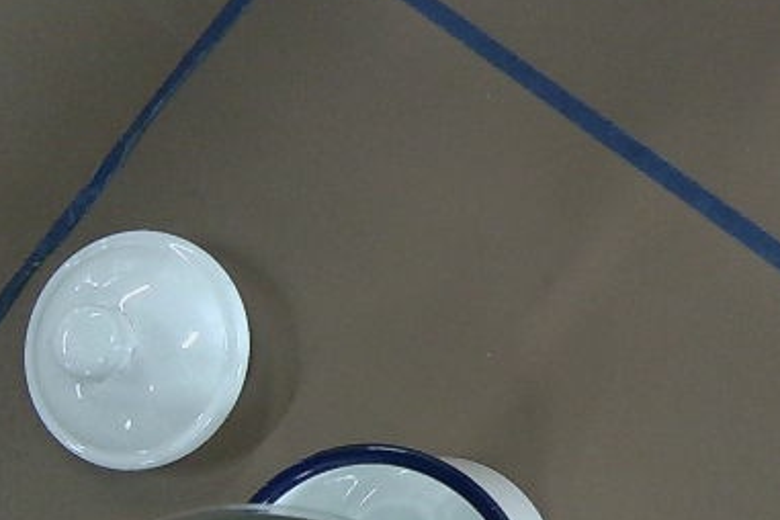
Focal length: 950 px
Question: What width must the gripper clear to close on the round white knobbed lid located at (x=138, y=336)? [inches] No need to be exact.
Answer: 4 inches

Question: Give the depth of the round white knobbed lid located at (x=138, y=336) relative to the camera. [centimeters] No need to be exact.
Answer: 41 centimeters

